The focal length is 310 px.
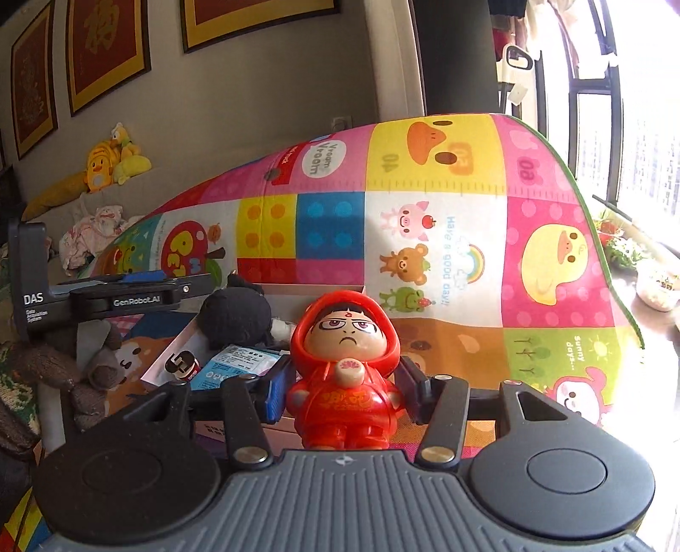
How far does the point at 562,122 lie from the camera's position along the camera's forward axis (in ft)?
7.12

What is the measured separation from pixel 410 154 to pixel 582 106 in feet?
9.37

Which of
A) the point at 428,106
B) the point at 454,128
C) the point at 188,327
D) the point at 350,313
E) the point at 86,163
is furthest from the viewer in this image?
the point at 86,163

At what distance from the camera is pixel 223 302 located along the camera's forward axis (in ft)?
1.14

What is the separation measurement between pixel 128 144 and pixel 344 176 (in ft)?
4.69

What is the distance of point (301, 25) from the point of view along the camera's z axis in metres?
0.93

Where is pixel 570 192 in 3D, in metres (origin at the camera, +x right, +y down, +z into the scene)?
(0.331, -0.136, 0.364)

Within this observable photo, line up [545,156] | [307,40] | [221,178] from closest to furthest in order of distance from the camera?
1. [545,156]
2. [221,178]
3. [307,40]

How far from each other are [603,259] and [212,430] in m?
0.57

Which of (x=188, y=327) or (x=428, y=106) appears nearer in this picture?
(x=188, y=327)

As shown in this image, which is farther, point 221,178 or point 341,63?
point 341,63

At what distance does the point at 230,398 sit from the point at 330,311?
0.209 feet

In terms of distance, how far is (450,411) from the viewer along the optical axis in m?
0.07

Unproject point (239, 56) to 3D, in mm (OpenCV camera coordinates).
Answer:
(-433, -953, 1009)

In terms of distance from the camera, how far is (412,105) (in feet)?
1.89

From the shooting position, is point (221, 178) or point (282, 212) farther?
point (221, 178)

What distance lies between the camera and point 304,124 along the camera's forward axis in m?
1.14

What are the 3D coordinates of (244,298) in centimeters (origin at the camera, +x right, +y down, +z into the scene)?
(-11.6, 1.5, 35.7)

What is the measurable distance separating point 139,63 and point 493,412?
1.78 meters

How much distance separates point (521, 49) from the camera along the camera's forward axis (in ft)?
2.94

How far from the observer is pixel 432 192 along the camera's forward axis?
0.41 metres

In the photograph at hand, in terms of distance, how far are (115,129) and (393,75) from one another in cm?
143.4

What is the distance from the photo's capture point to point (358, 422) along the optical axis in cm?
9.5
